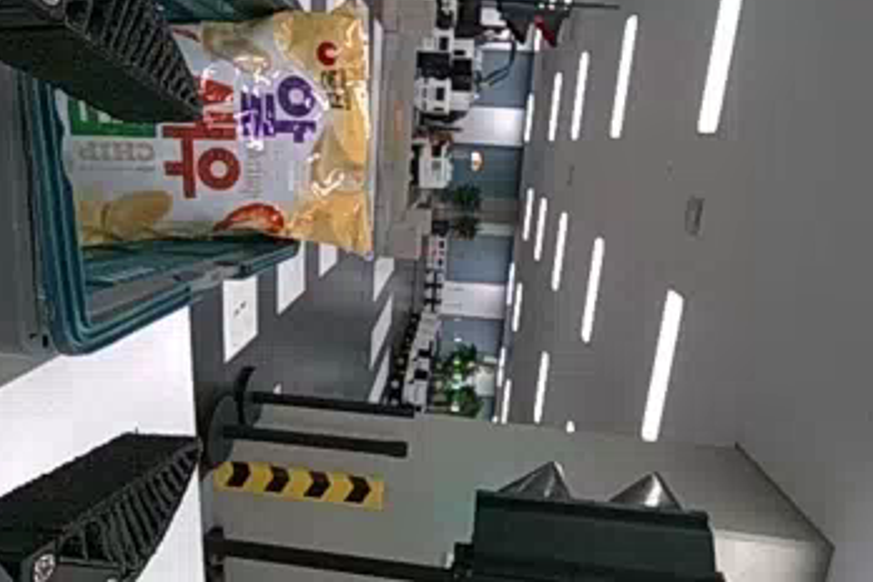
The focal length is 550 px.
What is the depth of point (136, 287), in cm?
26.9
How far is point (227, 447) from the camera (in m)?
2.559
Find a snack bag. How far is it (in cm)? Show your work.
Position in the image: (257, 169)
Edges: (209, 24), (217, 234)
Size in the image = sqrt((217 - 209)^2 + (234 - 24)^2) = 210 px
True size ≈ 14.6 cm
Distance = focal length * true size / size in the image = 550 * 14.6 / 210 = 38.2 cm
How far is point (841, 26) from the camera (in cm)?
248.3
